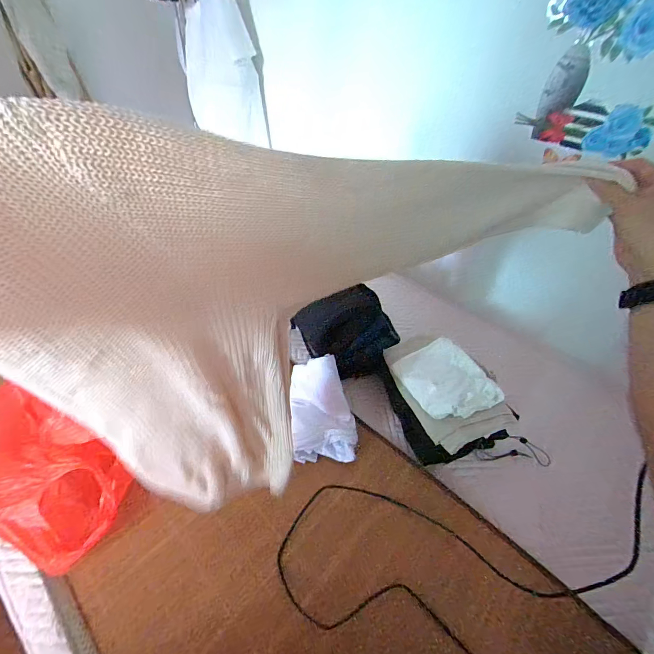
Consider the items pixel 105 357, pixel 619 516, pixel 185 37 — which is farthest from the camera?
pixel 185 37

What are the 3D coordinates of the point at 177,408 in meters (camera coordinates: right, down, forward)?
(-0.159, 0.087, 0.364)

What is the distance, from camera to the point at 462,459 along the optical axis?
29.37 inches

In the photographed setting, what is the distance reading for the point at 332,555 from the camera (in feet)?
1.94

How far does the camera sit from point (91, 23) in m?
1.10

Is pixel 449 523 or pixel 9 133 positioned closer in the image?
pixel 9 133

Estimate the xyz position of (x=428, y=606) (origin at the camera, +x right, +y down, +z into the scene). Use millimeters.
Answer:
(163, 448, 547)

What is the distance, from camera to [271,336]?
34.9 cm

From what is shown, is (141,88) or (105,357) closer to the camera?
(105,357)

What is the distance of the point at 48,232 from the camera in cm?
20.9

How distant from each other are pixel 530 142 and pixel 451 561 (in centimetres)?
88.4

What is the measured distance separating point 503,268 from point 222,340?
82.6 cm

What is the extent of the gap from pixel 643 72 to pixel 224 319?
2.806ft

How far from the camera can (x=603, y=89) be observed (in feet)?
2.18

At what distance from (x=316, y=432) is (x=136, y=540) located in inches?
14.34

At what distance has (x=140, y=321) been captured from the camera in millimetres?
277

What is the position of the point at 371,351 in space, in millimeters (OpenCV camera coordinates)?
(107, 60, 824)

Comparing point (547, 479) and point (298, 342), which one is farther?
point (298, 342)

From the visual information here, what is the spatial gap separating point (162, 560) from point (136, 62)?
5.007 ft

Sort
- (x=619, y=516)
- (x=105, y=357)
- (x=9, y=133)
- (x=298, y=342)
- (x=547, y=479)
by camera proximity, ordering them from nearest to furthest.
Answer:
(x=9, y=133) < (x=105, y=357) < (x=619, y=516) < (x=547, y=479) < (x=298, y=342)

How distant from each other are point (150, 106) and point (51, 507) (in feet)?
4.54

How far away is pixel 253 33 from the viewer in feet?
3.64

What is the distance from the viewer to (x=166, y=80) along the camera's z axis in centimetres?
126.4
